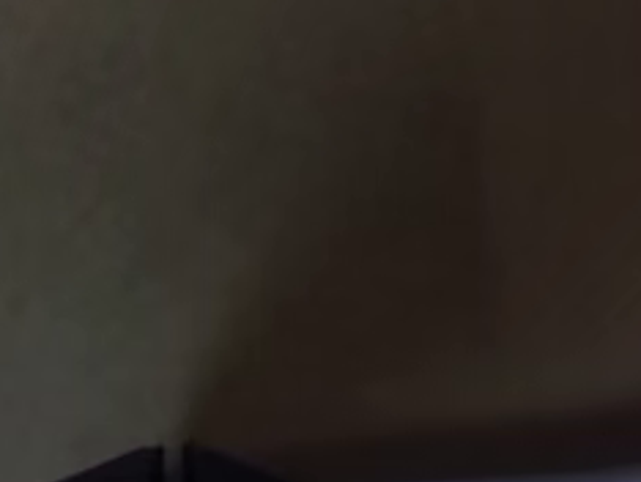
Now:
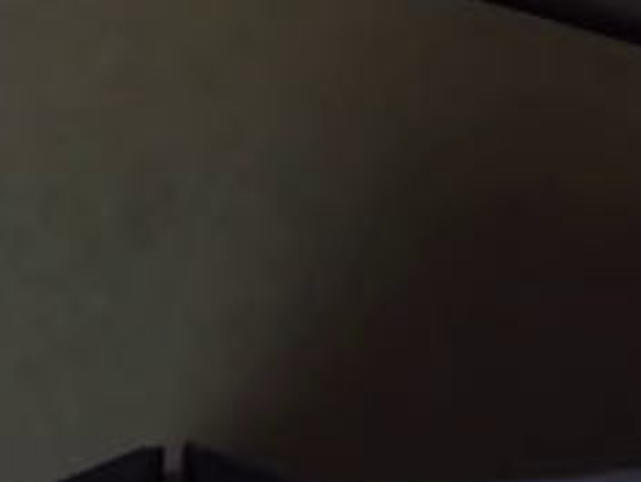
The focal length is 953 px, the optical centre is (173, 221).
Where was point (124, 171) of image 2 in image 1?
[174, 115]
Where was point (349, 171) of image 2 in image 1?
[501, 61]
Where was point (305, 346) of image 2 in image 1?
[481, 328]
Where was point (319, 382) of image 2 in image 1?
[509, 378]
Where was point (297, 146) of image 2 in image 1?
[420, 38]
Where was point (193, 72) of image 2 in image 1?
out of view
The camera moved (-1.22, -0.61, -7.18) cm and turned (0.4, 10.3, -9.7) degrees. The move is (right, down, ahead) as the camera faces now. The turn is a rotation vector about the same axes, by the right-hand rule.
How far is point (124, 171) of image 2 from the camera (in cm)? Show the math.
Same point in image 1: (174, 115)
Lens distortion: small
With the camera's turn undone = (174, 115) rotated by (-0.4, -10.3, 9.7) degrees = (19, 107)
Shift in x = 19 - 124 = -105 px
Pixels from centre = 19 - 173 = -154 px
Depth = (focal length * move right - pixels from centre * move ahead) / shift = (953 * (-1.22) - (-154) * (-7.18)) / (-105) = (-1162.66 - 1105.72) / (-105) = -2268.38 / (-105) = 21.6 cm
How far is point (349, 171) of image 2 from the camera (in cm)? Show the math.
Same point in image 1: (501, 61)
Lens distortion: too large to triangulate
Estimated depth ≈ 22.8 cm
